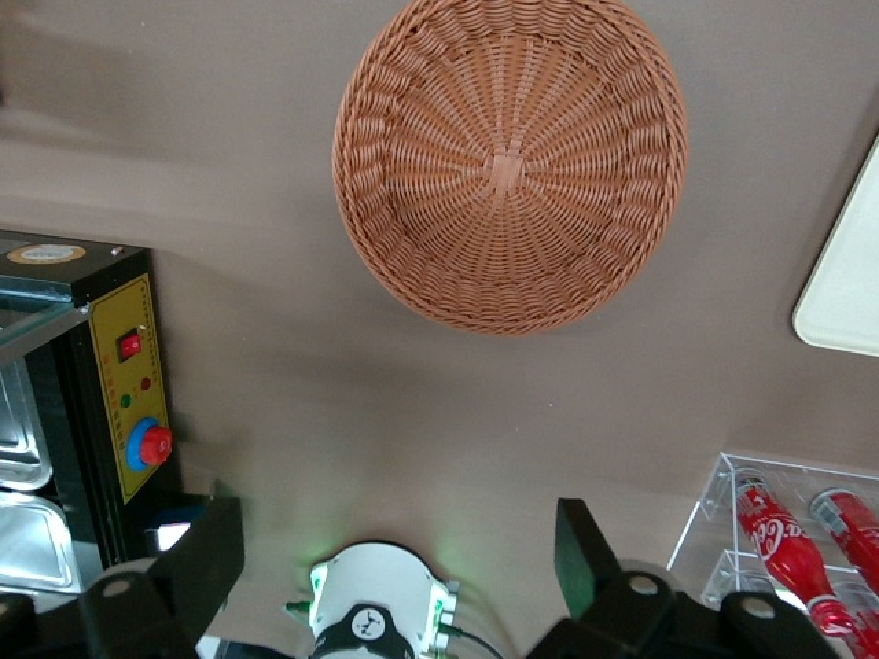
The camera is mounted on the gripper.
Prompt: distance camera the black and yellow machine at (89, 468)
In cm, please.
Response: 51.3

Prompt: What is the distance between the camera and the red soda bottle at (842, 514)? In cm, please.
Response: 58.3

